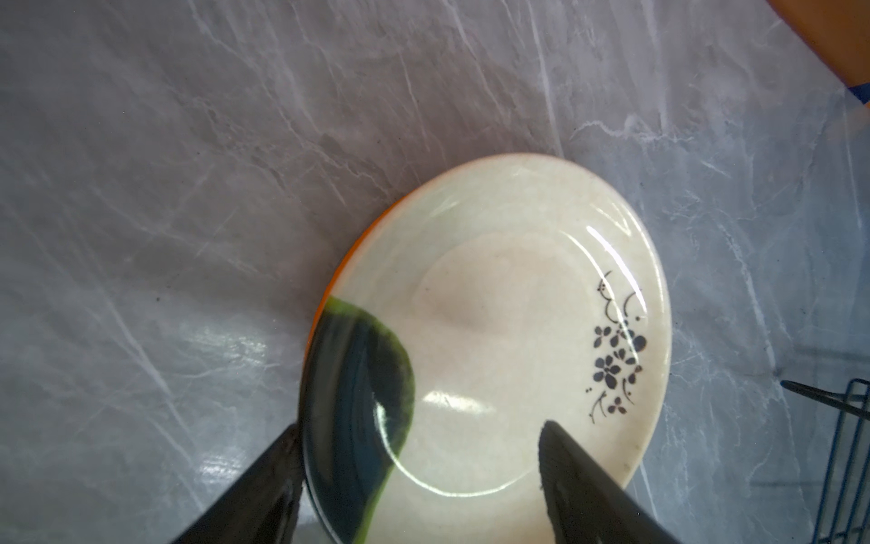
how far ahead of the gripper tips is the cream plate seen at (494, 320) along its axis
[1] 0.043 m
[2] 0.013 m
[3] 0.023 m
1
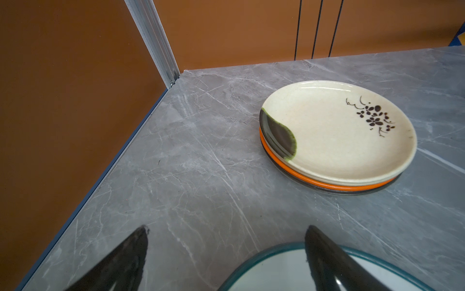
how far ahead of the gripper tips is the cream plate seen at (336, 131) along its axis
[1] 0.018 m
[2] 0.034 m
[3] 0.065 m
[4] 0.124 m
4
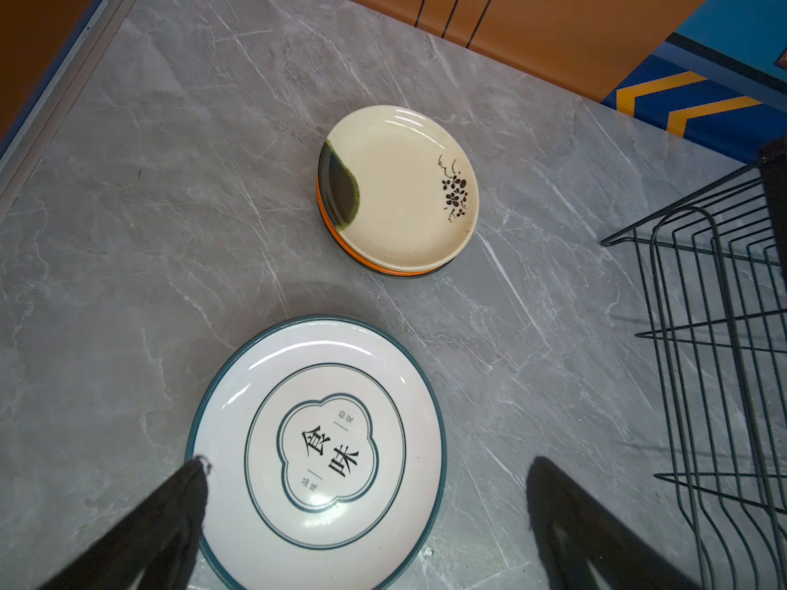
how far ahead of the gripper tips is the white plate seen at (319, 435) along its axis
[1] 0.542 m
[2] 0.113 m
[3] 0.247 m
2
